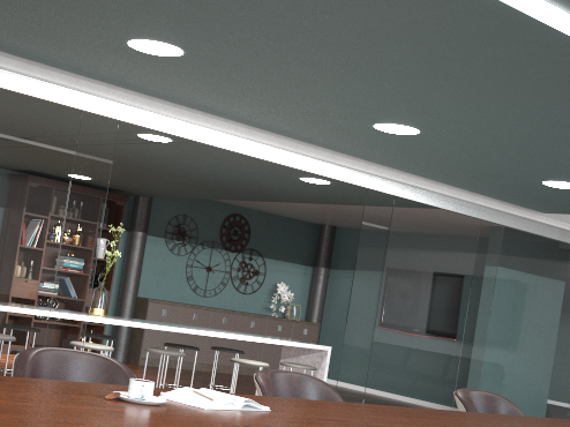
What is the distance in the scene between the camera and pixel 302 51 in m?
4.18

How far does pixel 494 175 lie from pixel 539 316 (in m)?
2.18

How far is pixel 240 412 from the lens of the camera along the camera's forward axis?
2756mm

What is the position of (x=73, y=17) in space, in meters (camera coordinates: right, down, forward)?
(-0.86, -0.79, 4.17)

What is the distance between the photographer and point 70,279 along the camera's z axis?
18.0 ft

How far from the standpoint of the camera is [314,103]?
5184 mm

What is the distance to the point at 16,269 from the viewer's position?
5271 mm

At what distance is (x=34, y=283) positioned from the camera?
17.5ft

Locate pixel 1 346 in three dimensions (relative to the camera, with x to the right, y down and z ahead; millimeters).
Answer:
(-1473, 692, 5226)

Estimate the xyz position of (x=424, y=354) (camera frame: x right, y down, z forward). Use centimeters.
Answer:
(101, 103, 747)

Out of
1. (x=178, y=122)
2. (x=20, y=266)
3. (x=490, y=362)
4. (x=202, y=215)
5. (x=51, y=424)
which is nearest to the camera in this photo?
(x=51, y=424)

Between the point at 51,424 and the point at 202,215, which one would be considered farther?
the point at 202,215

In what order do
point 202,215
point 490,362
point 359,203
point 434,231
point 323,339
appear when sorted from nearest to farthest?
point 434,231
point 490,362
point 359,203
point 202,215
point 323,339

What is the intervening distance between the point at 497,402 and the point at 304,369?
4366mm

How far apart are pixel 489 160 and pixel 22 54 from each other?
2.75 metres

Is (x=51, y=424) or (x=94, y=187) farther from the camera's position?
(x=94, y=187)

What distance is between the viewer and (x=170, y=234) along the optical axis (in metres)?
13.1

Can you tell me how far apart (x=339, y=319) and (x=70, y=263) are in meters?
9.23

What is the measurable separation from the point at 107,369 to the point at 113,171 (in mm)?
6800

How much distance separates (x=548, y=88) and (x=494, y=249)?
3.90m

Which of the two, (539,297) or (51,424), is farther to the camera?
(539,297)

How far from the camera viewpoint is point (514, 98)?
175 inches

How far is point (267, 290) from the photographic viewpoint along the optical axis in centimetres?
1419
